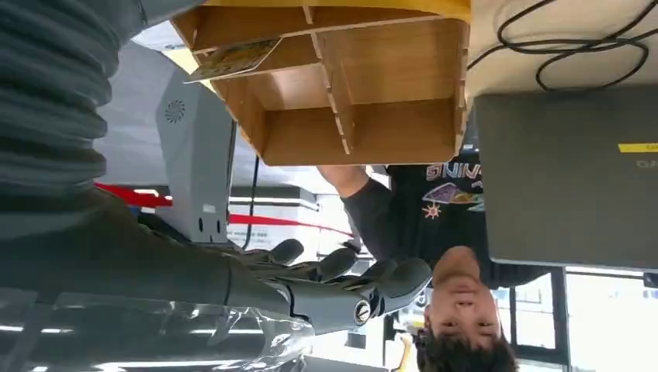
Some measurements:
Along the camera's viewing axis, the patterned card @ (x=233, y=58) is 0.231 metres out.
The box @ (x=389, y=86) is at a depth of 0.309 metres.
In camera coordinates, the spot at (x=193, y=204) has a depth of 1.160 metres.
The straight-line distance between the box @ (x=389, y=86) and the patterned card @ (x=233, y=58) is 0.144 metres.
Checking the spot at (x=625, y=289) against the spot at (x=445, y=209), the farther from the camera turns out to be the spot at (x=625, y=289).
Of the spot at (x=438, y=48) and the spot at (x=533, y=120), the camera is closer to the spot at (x=438, y=48).
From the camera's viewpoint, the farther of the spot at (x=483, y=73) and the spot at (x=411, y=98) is the spot at (x=483, y=73).
